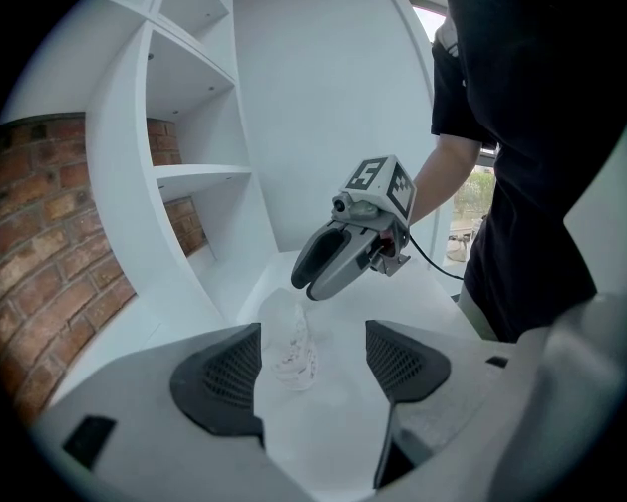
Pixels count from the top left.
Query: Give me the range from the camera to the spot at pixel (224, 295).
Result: 11.6in.
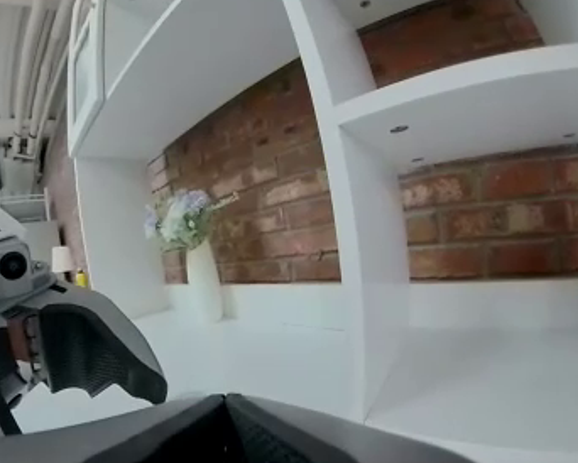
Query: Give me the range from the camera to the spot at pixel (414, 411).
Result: 7.3in.
